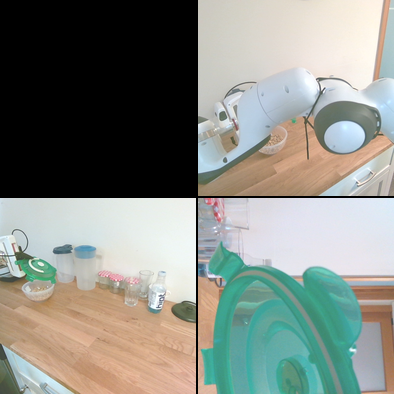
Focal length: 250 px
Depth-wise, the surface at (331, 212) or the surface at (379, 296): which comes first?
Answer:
the surface at (331, 212)
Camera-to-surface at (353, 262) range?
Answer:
3.3 ft
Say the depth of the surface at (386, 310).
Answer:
10.1 ft
